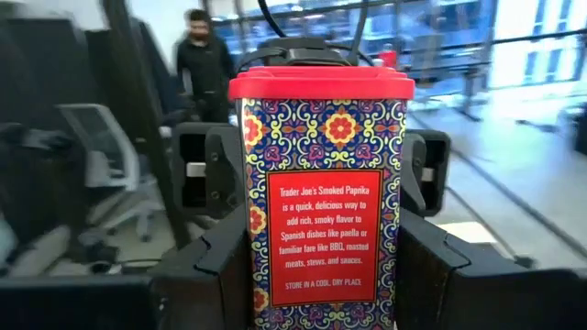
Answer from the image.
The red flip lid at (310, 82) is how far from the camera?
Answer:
0.071 m
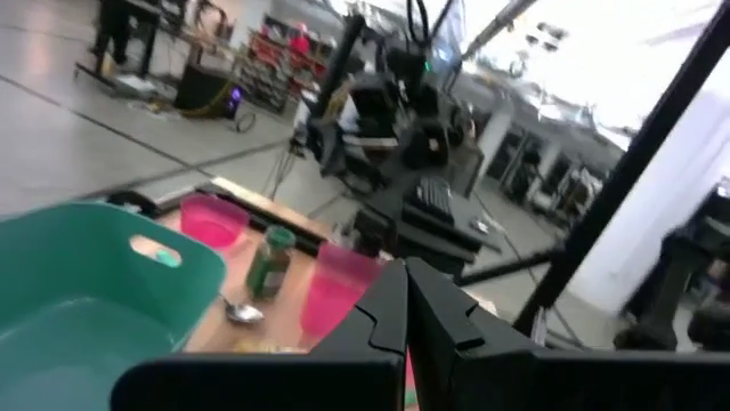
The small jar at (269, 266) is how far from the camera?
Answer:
0.544 m
